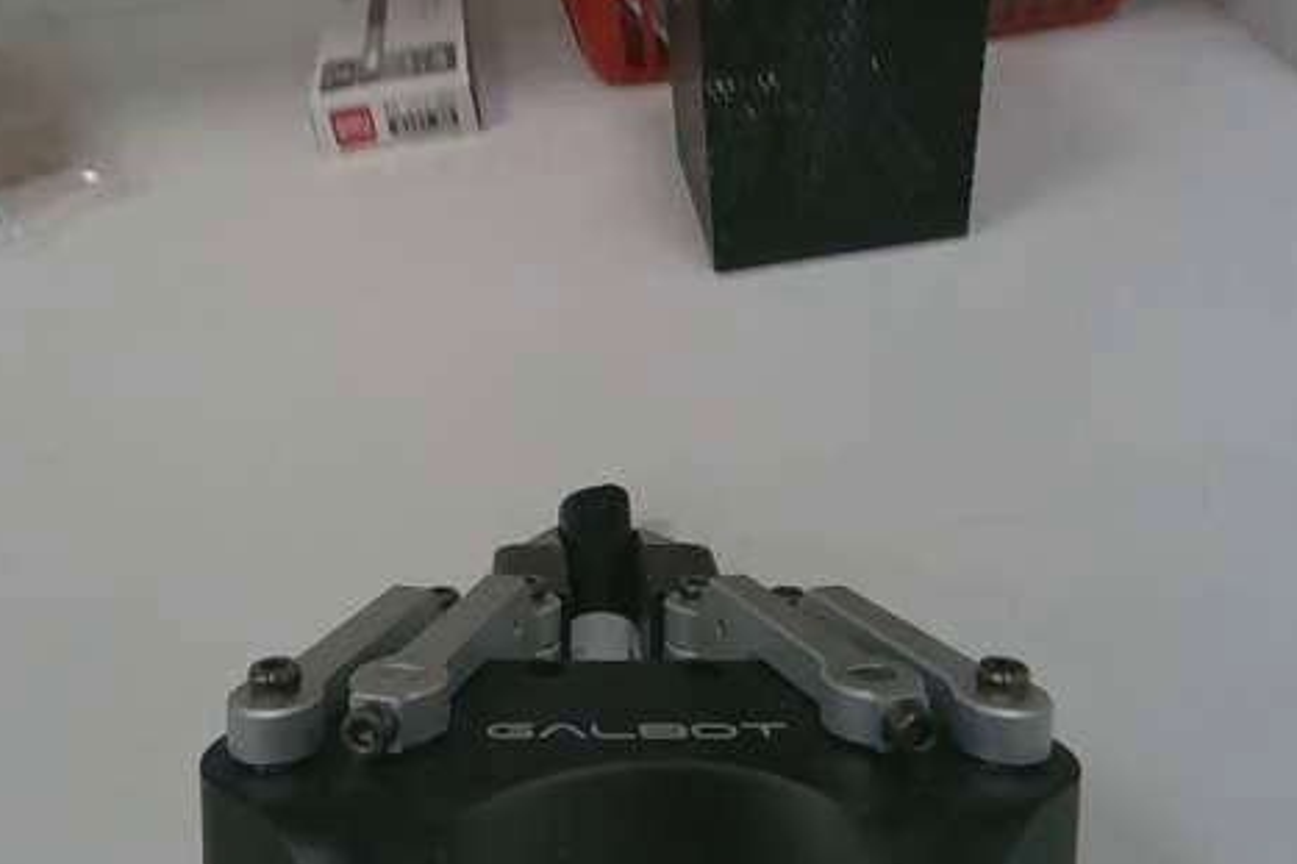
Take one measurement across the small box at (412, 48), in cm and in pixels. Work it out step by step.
Real size ≈ 5.6 cm
Endpoints: (316, 63), (464, 40)
Size in the image = sqrt((464 - 316)^2 + (63 - 40)^2) = 150 px
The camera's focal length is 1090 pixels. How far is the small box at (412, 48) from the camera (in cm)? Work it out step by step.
Distance = focal length * real size / size in the image = 1090 * 5.6 / 150 = 40.7 cm
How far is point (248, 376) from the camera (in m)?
0.30
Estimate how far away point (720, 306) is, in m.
0.29
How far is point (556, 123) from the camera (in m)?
0.39
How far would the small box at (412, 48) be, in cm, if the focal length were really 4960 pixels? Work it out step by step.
Distance = focal length * real size / size in the image = 4960 * 5.6 / 150 = 185.2 cm
